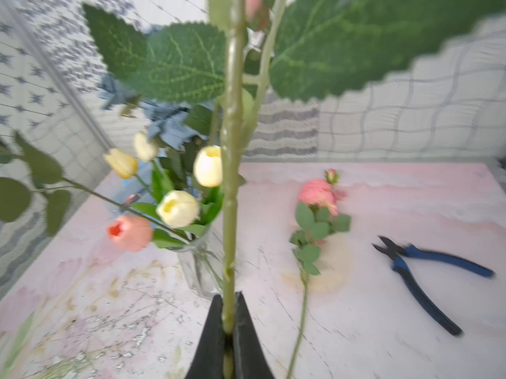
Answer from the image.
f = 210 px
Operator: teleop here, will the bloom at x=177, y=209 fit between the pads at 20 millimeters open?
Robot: no
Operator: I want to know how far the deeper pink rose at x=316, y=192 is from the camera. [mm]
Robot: 431 millimeters
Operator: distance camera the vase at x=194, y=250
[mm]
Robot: 328 millimeters
